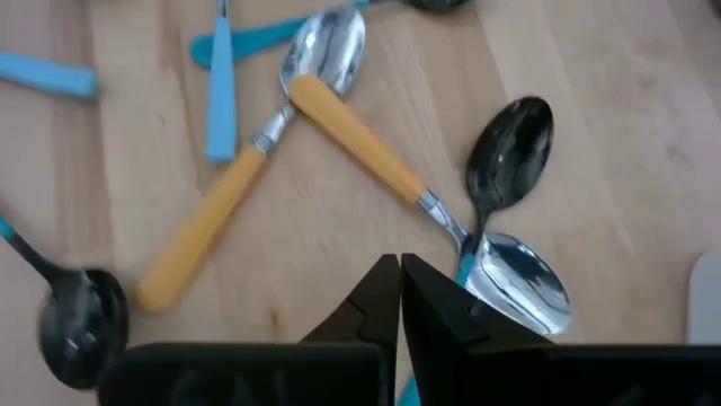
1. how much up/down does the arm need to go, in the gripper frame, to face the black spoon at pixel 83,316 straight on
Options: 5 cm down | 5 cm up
5 cm down
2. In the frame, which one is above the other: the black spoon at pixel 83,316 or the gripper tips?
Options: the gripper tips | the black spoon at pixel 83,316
the gripper tips
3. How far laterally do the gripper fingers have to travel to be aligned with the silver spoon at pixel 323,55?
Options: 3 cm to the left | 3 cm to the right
3 cm to the left
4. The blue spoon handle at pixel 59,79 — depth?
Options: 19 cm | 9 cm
19 cm
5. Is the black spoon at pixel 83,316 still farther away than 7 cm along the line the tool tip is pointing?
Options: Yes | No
No
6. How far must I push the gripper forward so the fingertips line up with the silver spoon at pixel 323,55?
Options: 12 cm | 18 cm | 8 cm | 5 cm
12 cm
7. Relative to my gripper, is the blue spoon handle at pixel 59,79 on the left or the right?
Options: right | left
left
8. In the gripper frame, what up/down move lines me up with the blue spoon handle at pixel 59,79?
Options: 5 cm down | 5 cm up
5 cm up
